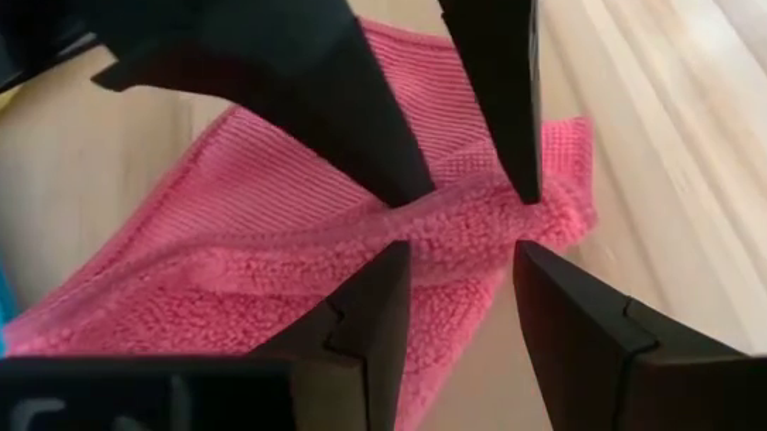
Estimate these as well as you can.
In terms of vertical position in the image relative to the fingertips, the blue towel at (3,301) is further down.
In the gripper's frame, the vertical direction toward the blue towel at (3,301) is down.
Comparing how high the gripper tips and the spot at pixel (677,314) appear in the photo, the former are higher.
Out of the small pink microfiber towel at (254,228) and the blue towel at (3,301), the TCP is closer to the small pink microfiber towel.
